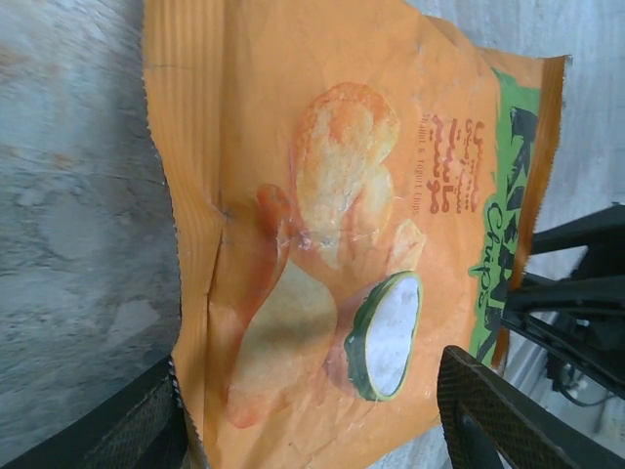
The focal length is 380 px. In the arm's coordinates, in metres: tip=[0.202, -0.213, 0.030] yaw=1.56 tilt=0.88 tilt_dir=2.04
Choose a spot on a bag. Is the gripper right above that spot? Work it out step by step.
Bag: at (350, 149)
Spot straight below the gripper: (310, 365)
Error right in the image ≈ 0.007 m
Error up in the image ≈ 0.054 m
Image right, in the arm's axes = (cos(yaw), sin(yaw)) = (cos(1.56), sin(1.56)) = (0.011, 1.000)
Image up, in the arm's axes = (-sin(yaw), cos(yaw)) = (-1.000, 0.011)
Move = error right × image right + error up × image up = 0.007 × (0.011, 1.000) + 0.054 × (-1.000, 0.011) = (-0.054, 0.008) m
Target = tip + move = (0.202, -0.213) + (-0.054, 0.008) = (0.148, -0.205) m
Length of the move = √((-0.054)² + 0.008²) = 0.055 m
Lined up (within 0.02 m)? 0.055 ≥ 0.02, so no
